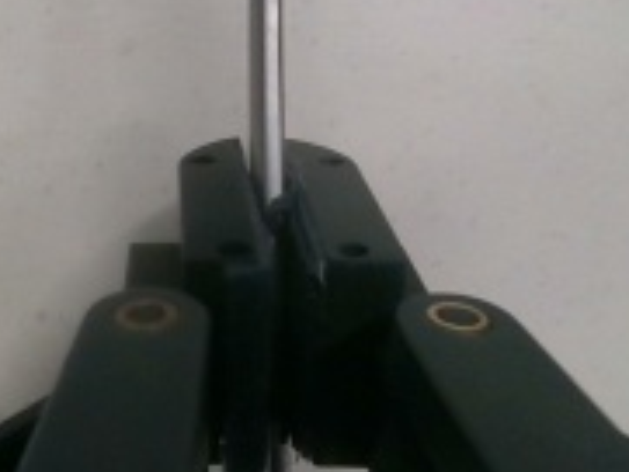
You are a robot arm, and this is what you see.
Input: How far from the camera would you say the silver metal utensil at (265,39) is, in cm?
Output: approximately 9.5 centimetres
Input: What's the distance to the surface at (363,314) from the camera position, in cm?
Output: approximately 8.2 centimetres
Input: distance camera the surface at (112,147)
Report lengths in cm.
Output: approximately 11.0 centimetres
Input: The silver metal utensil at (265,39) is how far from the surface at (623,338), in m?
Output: approximately 0.089 metres
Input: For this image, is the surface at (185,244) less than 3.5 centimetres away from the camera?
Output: no
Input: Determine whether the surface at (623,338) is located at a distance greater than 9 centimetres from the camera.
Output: yes
